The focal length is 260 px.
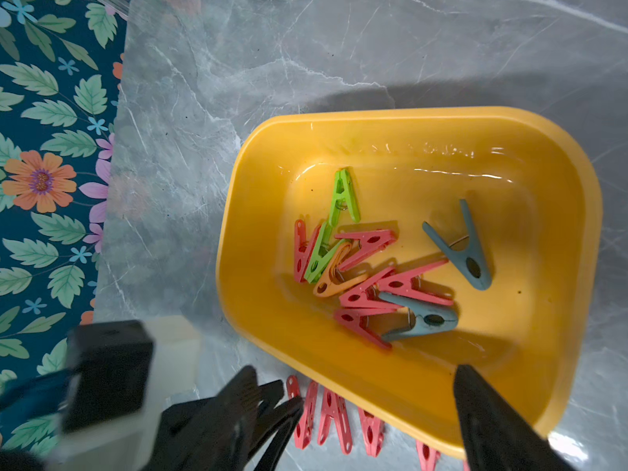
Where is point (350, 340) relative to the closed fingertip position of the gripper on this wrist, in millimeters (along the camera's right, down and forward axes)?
(16, 26, 105)

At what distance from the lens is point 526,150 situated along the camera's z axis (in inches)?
5.20

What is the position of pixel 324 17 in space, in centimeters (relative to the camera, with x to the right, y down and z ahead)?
(1.2, -21.1, 27.0)

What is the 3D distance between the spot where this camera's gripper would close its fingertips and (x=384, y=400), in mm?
71

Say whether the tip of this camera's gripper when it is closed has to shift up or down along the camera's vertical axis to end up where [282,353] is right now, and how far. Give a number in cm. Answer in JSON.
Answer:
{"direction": "down", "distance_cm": 2.5}

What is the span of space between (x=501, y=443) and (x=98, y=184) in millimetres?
748

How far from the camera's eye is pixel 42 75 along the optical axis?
1.731 ft

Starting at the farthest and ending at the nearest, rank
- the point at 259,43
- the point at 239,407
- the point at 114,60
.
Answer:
the point at 114,60 → the point at 259,43 → the point at 239,407

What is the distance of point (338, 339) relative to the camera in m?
0.20

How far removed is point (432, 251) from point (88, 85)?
28.10 inches

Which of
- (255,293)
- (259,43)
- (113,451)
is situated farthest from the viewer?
(259,43)

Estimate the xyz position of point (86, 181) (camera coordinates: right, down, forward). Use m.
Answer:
(-0.451, -0.102, 0.589)

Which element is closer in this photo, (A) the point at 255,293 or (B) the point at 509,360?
(B) the point at 509,360

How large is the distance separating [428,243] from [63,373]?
0.20 metres

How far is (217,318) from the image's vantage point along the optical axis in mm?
340

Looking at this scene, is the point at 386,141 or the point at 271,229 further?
the point at 271,229

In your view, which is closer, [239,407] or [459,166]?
[239,407]

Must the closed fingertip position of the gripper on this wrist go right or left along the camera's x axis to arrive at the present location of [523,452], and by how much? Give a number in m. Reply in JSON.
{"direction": "right", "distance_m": 0.033}

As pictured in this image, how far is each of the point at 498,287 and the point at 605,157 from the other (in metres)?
0.10

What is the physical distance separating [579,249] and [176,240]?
1.424ft

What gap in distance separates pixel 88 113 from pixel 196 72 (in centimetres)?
32.8

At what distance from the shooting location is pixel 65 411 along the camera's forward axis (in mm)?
113

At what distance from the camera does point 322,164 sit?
252mm

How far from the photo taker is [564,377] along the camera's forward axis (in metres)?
0.10

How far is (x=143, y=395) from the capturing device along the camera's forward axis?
0.397 ft

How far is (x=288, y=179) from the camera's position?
257 mm

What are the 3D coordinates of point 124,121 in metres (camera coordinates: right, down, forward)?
(-0.355, -0.203, 0.546)
